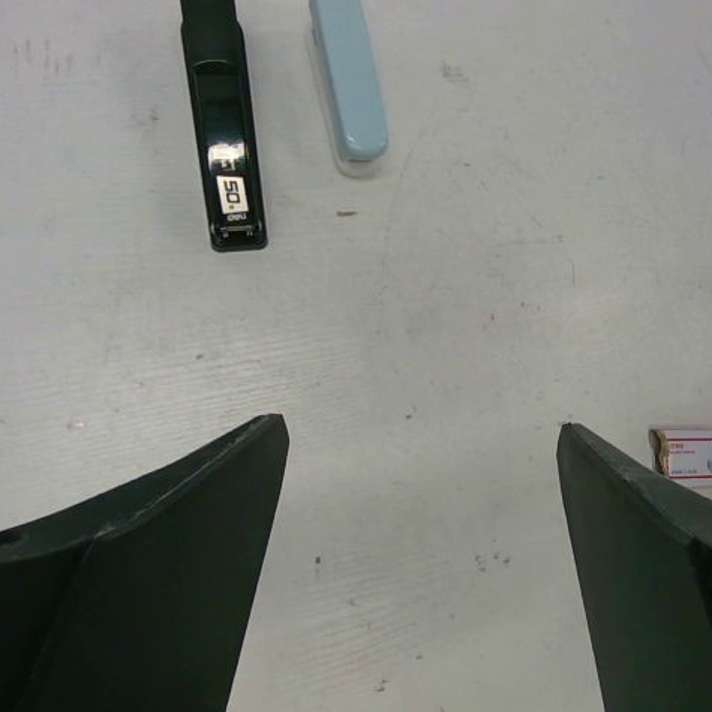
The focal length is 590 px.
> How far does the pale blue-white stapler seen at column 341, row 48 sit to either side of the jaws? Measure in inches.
left: 2
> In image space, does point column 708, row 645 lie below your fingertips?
yes
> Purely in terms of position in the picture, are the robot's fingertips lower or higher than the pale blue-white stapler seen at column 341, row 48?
lower
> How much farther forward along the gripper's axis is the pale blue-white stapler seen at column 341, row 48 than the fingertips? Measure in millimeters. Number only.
270
